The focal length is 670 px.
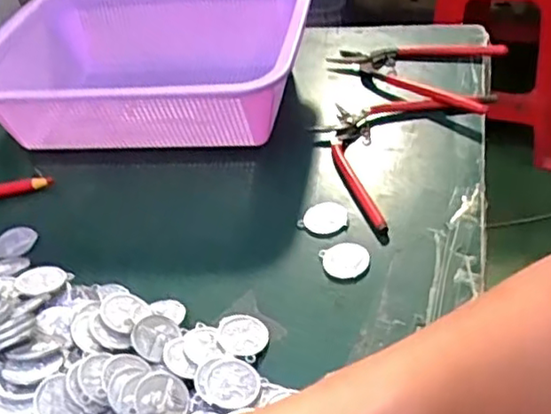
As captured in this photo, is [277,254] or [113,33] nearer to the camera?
[277,254]

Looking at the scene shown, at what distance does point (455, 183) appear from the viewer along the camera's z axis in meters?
0.478

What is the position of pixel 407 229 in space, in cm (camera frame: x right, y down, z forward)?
(8.9, 1.5, 44.2)

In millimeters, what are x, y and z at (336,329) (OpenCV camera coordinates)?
(36, 72, 390)

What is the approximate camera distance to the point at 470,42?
605mm

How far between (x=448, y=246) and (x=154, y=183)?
0.728ft

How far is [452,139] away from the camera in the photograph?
504mm

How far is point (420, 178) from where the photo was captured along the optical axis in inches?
19.05

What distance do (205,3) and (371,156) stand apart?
8.82 inches

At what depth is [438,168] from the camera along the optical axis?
49.0cm

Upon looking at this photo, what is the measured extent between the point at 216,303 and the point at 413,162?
7.22 inches

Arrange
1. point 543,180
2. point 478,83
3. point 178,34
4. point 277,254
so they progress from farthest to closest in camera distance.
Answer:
point 543,180 → point 178,34 → point 478,83 → point 277,254

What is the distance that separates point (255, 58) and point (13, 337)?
0.352 meters

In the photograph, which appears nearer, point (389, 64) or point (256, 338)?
point (256, 338)

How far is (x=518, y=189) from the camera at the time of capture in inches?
60.07

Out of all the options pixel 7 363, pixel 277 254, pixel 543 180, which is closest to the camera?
pixel 7 363

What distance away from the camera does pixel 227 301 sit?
1.385 feet

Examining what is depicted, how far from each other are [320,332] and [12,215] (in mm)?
260

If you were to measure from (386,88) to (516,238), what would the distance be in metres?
0.876

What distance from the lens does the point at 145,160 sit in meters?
0.533

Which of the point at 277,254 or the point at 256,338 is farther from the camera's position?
the point at 277,254

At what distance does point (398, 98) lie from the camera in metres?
0.550

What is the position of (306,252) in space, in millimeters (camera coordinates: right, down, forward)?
(21, 30, 443)
